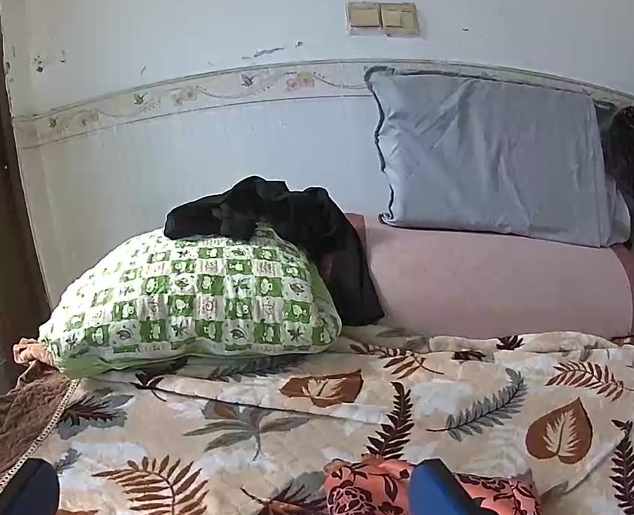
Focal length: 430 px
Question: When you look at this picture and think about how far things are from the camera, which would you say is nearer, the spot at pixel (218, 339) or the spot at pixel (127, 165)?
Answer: spot at pixel (218, 339)

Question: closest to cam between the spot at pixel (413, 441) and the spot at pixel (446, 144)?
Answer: spot at pixel (413, 441)

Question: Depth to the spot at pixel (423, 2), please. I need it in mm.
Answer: 963

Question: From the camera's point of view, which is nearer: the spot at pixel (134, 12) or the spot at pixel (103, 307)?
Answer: spot at pixel (103, 307)

